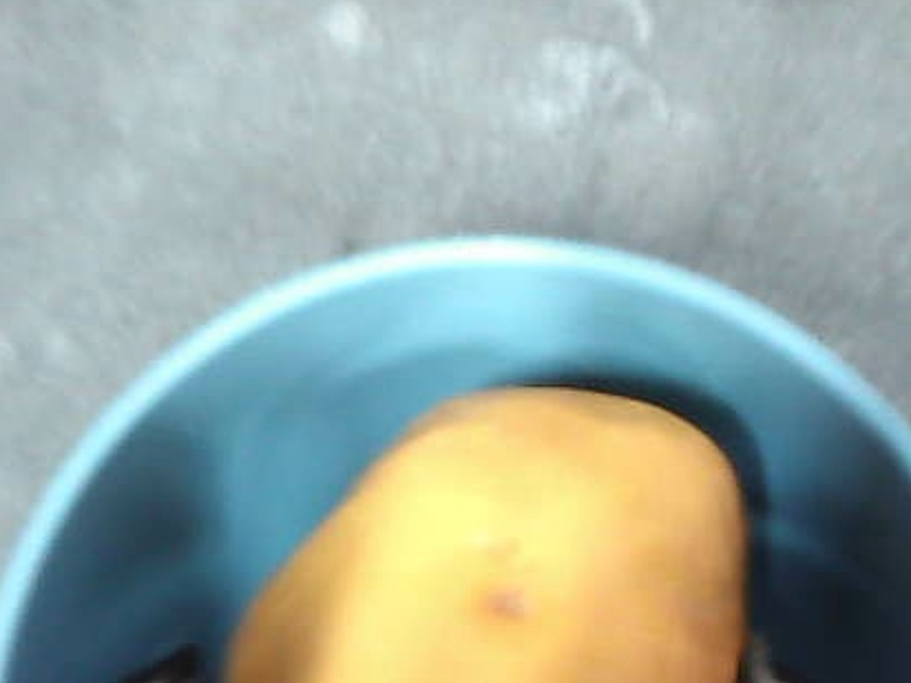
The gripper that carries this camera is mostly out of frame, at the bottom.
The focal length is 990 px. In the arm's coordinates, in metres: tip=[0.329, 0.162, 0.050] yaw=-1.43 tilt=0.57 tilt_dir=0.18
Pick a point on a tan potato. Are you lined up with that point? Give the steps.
Tan potato: pixel (498, 620)
Spot straight below the gripper: (470, 672)
Offset right in the image ≈ 0.004 m
Offset up in the image ≈ 0.006 m
Image right, in the arm's axes = (cos(yaw), sin(yaw)) = (cos(-1.43), sin(-1.43)) = (0.140, -0.990)
Image up, in the arm's axes = (-sin(yaw), cos(yaw)) = (0.990, 0.140)
Move = offset right × image right + offset up × image up = 0.004 × (0.140, -0.990) + 0.006 × (0.990, 0.140) = (0.006, -0.003) m
New position = tip + move = (0.329, 0.162) + (0.006, -0.003) = (0.335, 0.159) m
Distance to move = √(0.006² + (-0.003)²) = 0.007 m
Lined up (within 0.02 m)? 0.007 < 0.02, so yes
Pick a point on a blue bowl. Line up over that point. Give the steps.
Blue bowl: pixel (412, 330)
Spot straight below the gripper: (470, 672)
Offset right in the image ≈ -0.009 m
Offset up in the image ≈ 0.046 m
Image right, in the arm's axes = (cos(yaw), sin(yaw)) = (cos(-1.43), sin(-1.43)) = (0.140, -0.990)
Image up, in the arm's axes = (-sin(yaw), cos(yaw)) = (0.990, 0.140)
Move = offset right × image right + offset up × image up = -0.009 × (0.140, -0.990) + 0.046 × (0.990, 0.140) = (0.044, 0.015) m
New position = tip + move = (0.329, 0.162) + (0.044, 0.015) = (0.373, 0.177) m
Distance to move = √(0.044² + 0.015²) = 0.046 m
Lined up already (within 0.02 m)? 0.046 ≥ 0.02, so no
